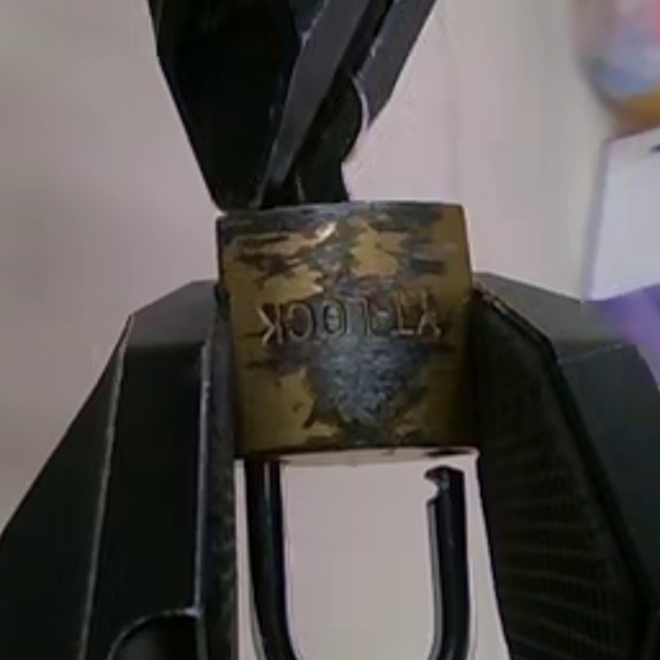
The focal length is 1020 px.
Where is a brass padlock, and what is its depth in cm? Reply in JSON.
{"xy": [345, 327], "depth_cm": 9.4}
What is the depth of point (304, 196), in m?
0.10
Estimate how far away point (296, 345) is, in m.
0.10
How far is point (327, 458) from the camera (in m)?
0.10
